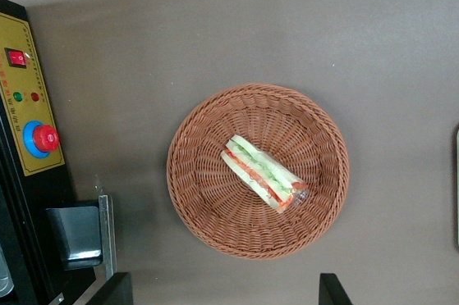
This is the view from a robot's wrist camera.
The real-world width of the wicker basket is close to 0.292 meters.
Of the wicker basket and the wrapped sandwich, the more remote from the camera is the wicker basket.
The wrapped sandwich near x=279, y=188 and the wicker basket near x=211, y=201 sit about 0.164 meters from each other.
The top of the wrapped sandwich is 0.125 meters above the tabletop.
